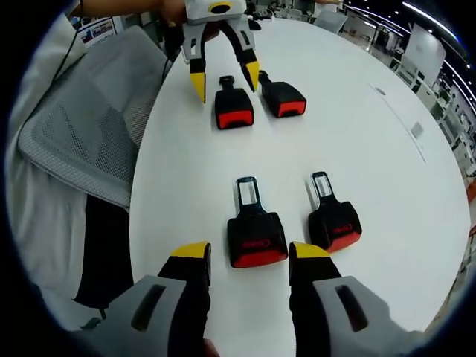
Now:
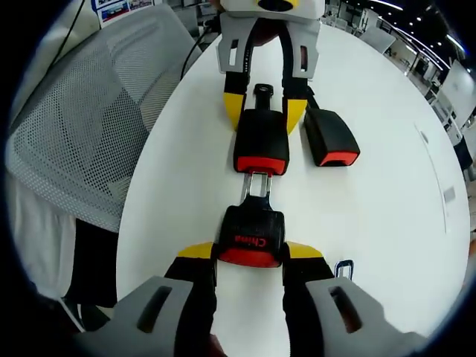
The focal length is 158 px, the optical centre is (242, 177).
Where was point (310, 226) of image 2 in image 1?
[281, 155]
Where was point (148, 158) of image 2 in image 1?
[149, 141]
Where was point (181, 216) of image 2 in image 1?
[184, 169]
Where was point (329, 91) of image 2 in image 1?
[281, 71]
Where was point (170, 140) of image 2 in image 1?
[164, 126]
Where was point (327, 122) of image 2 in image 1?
[278, 88]
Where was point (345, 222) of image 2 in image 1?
[309, 149]
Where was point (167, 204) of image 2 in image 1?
[171, 165]
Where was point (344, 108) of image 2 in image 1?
[295, 80]
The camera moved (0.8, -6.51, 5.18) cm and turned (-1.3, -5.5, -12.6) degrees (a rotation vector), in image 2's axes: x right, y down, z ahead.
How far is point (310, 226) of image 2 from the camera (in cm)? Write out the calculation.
Same point in image 1: (281, 155)
Lens distortion: too large to triangulate
Depth by eye ≈ 13.5 cm
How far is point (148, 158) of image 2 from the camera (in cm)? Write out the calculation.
Same point in image 1: (149, 141)
Lens distortion: too large to triangulate
Depth by eye ≈ 17.0 cm
